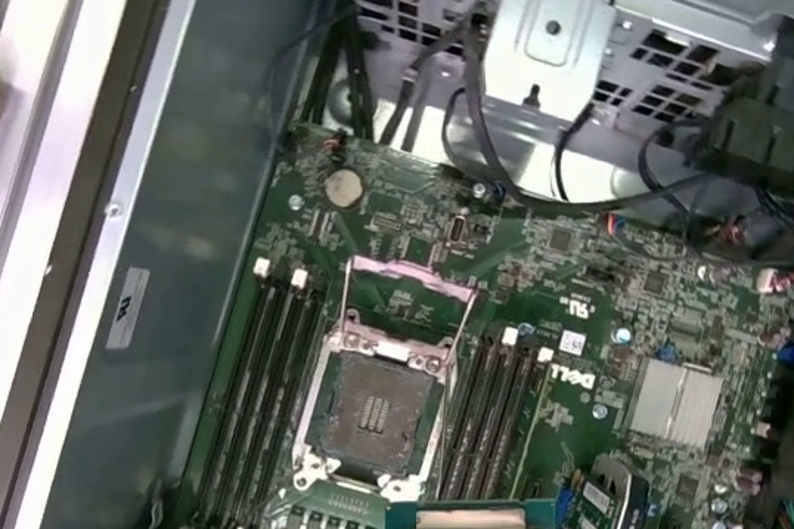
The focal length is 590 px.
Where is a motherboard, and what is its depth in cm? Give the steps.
Pixel: (434, 342)
Endpoints: (212, 381), (745, 527)
Span in the image = √((745 - 212)² + (527 - 381)²) = 553 px
Real span ≈ 30.6 cm
Distance from the camera = focal length × real span / span in the image = 590 × 30.6 / 553 = 32.6 cm
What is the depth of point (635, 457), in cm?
33.2
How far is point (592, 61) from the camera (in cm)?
24.6
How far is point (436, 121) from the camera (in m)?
0.34
